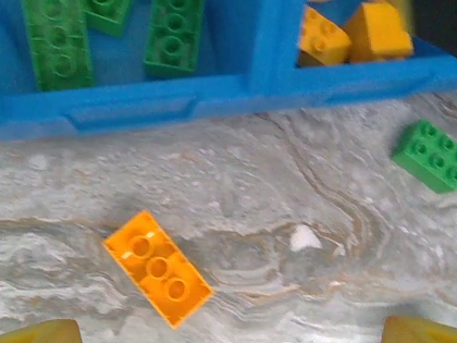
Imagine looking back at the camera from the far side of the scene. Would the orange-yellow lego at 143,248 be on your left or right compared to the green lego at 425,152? right
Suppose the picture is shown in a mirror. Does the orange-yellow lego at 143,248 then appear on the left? no
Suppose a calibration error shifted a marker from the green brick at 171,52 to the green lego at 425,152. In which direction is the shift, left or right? right
